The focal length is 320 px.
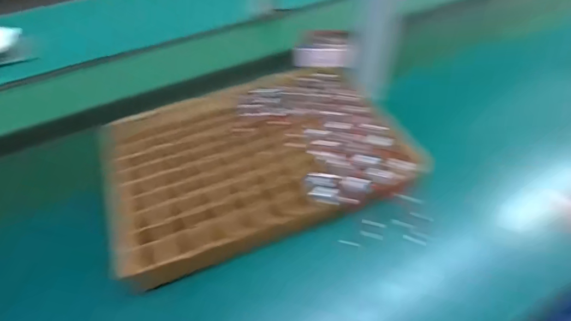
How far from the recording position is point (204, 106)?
56.6 cm

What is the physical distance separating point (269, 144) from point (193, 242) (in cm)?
18.1

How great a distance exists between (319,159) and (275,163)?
6.5 centimetres

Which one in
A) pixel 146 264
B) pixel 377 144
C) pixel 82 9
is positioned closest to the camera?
pixel 146 264

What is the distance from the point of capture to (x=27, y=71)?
33.45 inches

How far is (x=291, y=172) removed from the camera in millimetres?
457

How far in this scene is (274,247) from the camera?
0.42 meters

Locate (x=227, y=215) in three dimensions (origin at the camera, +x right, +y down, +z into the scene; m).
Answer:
(-0.074, 0.072, 0.416)

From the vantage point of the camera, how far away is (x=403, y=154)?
0.47 meters

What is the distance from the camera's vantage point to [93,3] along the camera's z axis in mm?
1028

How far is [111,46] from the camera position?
1.12 meters

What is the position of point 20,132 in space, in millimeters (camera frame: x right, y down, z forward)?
(-572, -59, 694)

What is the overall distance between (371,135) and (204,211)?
0.899 feet

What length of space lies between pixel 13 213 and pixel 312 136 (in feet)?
2.59

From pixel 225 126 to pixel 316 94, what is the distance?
0.17 metres

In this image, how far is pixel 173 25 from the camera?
1322 mm

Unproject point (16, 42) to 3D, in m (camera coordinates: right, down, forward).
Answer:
(-0.681, -0.297, 0.813)

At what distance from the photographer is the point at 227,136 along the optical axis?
0.50 m

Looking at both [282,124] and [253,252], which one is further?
[282,124]

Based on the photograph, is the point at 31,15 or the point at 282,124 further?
the point at 31,15

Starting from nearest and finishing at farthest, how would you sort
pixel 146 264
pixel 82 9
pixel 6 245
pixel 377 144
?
pixel 146 264, pixel 377 144, pixel 6 245, pixel 82 9

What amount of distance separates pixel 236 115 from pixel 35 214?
2.226 feet

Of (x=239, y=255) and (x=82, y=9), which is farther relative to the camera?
(x=82, y=9)
